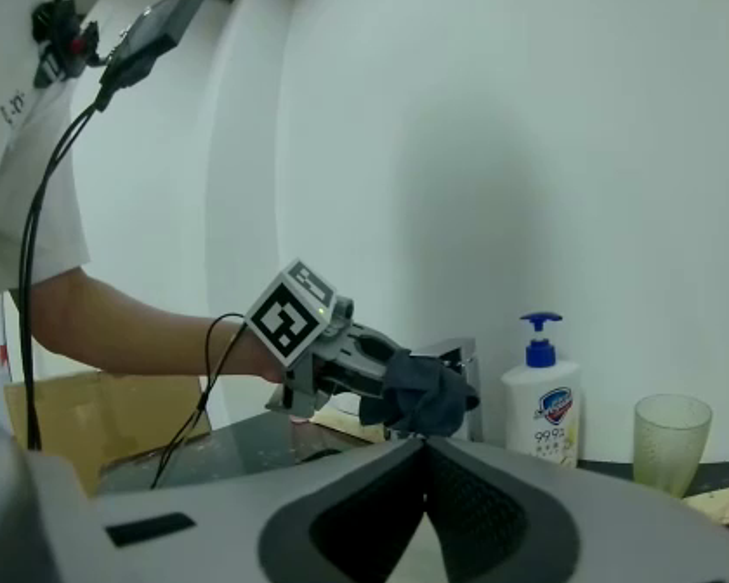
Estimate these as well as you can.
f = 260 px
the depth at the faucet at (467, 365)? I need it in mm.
Approximately 299 mm.
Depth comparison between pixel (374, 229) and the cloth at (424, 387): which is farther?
Pixel (374, 229).
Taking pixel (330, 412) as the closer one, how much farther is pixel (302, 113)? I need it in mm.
Approximately 158 mm.
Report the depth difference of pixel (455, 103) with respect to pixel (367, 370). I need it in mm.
Approximately 112 mm.
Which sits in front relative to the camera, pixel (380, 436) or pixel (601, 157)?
Pixel (601, 157).
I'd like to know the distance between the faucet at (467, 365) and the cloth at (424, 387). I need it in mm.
Approximately 88 mm.
